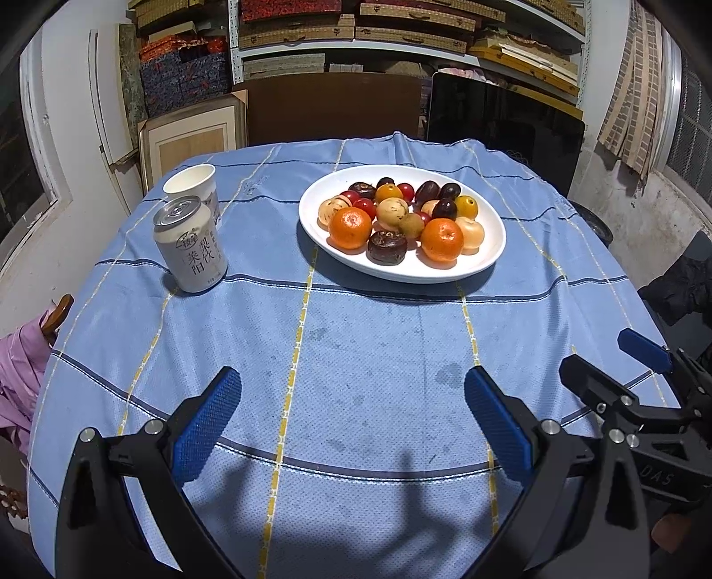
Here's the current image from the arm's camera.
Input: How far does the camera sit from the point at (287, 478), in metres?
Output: Around 0.155 m.
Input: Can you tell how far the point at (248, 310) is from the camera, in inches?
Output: Around 9.9 in.
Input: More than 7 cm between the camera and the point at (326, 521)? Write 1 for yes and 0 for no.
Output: 1
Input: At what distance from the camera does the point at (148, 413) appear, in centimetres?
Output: Around 17.1 cm.
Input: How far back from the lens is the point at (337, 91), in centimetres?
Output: Around 101.3 cm.
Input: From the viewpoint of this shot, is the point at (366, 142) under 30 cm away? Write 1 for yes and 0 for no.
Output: 0
